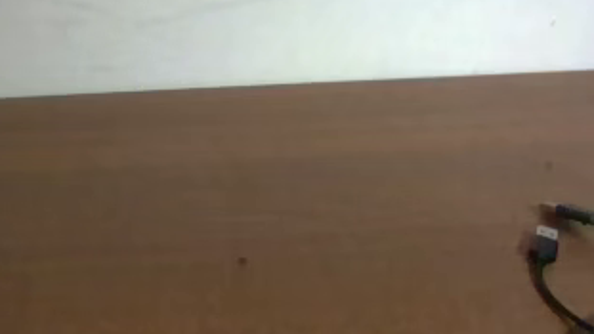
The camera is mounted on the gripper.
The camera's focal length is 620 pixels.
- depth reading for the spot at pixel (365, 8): 24.6 inches
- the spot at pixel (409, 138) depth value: 21.8 inches
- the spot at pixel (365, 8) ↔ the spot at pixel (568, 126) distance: 8.3 inches
